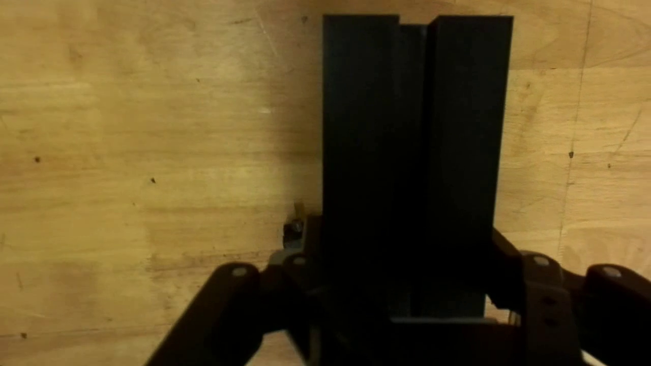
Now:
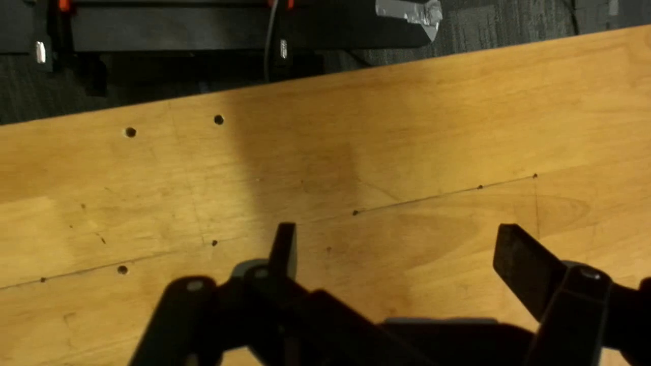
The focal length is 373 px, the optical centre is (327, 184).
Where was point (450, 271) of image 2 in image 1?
hidden
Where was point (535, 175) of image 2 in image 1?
out of view
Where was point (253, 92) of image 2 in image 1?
out of view
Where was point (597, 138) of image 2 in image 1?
out of view
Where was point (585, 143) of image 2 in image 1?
out of view
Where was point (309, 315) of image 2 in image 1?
on the gripper
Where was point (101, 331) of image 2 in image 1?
[3, 65]
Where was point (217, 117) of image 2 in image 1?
out of view
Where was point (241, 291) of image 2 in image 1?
on the gripper
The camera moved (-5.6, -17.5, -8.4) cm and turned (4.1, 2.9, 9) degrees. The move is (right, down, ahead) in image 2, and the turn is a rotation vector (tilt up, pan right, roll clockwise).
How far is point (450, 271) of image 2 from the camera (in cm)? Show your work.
Same point in image 1: hidden, so can't triangulate
Depth by eye ≈ 42.4 cm
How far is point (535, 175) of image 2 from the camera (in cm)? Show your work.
Same point in image 1: out of view, so can't triangulate
Depth by eye ≈ 42.4 cm
